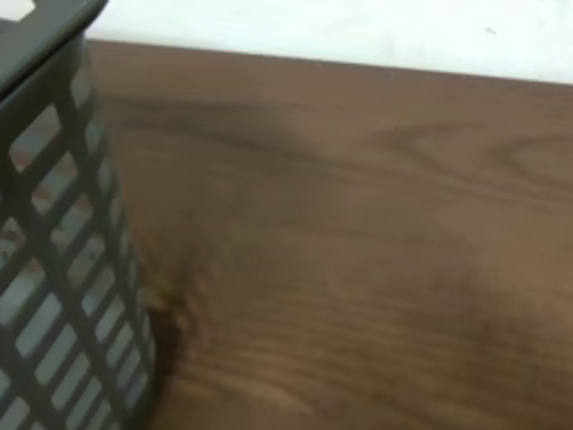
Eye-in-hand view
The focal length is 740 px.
Can you tell how far the point at (268, 247) is from the camera? In cm, please. Reply in plain English. Maybe 53.3 cm.
Give me the direct distance from the point at (225, 220) to the point at (322, 105). In cm, please. Reply in plain English. Straight line: 14.5 cm.
Is the point at (44, 241) nearer than 50 cm to the camera or not? Return a boolean. true
Work out how far the point at (209, 333) is from the camera's viewpoint. In cm, please. Reply in plain English. Around 48.8 cm.
How far off is the point at (225, 220) from whoever took this picture? In cm, please. Reply in plain English. Roughly 55.7 cm from the viewpoint.
In the actual world, the point at (438, 50) is how far from the point at (442, 422)? In cm, please. Reply in plain English. It comes to 34.7 cm.
What is the depth value of the point at (438, 50)? In cm, please. Reply in plain English. Around 64.1 cm.
